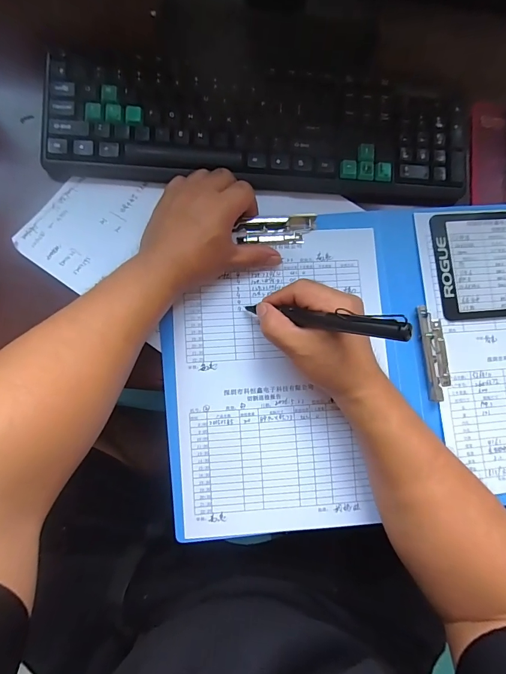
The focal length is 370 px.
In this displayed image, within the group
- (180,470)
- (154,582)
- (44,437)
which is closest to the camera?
(44,437)

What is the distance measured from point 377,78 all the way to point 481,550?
445 mm

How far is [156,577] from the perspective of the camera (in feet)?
1.28

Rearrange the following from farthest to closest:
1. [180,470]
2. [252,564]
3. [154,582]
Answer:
[252,564] > [154,582] > [180,470]

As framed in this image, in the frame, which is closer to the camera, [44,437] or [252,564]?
[44,437]

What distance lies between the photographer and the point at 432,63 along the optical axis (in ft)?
1.41

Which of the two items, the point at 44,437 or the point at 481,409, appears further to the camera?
the point at 481,409

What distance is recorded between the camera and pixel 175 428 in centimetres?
35.1

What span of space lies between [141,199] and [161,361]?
167 millimetres

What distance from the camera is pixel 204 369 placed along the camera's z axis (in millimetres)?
356

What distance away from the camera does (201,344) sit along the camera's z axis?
0.36 metres

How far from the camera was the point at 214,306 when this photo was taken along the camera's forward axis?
364 mm

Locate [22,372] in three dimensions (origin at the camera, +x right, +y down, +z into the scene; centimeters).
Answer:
(-13.1, 2.0, 20.8)

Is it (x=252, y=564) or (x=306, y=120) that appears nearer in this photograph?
(x=306, y=120)

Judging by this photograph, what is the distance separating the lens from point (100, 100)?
1.165ft

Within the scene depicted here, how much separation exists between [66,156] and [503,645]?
521mm

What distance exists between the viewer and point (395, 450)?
0.974 ft

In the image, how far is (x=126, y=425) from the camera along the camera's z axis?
0.52 m

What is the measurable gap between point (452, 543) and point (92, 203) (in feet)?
1.42

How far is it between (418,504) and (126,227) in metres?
0.36

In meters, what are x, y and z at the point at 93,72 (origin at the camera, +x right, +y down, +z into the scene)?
(-0.155, -0.258, 0.356)

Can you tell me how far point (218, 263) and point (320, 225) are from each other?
0.12 meters

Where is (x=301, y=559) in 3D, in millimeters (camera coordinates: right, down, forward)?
(58, 263, 433)
